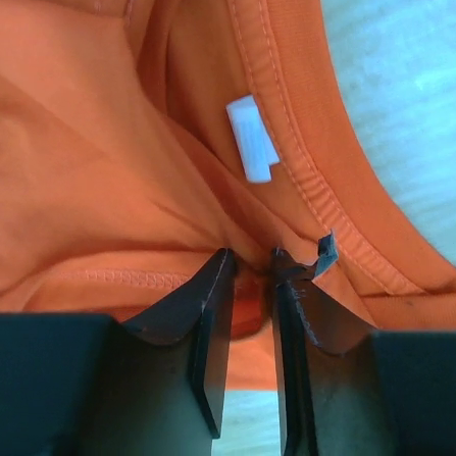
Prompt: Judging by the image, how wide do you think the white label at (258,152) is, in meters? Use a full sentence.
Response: The white label at (258,152) is roughly 0.011 meters across.

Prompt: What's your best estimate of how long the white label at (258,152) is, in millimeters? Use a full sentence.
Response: At full length, the white label at (258,152) measures close to 29 millimeters.

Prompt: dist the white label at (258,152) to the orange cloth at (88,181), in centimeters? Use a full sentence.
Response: A straight line from the white label at (258,152) to the orange cloth at (88,181) would be 6.2 centimeters long.

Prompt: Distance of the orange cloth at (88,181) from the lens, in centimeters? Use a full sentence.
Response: The estimated depth of the orange cloth at (88,181) from the camera is 14.3 centimeters.

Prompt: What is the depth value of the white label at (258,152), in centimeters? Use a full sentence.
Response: The depth of the white label at (258,152) is 13.5 centimeters.

